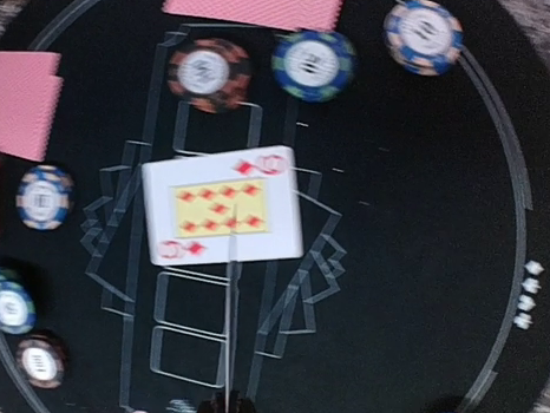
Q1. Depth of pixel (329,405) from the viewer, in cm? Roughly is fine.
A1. 23 cm

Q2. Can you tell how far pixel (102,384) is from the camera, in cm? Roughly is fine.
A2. 25 cm

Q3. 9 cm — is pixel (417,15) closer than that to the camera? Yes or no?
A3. no

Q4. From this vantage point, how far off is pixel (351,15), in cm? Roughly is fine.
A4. 22 cm

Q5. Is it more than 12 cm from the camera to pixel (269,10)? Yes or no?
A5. yes

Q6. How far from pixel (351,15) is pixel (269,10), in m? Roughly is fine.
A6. 0.05 m

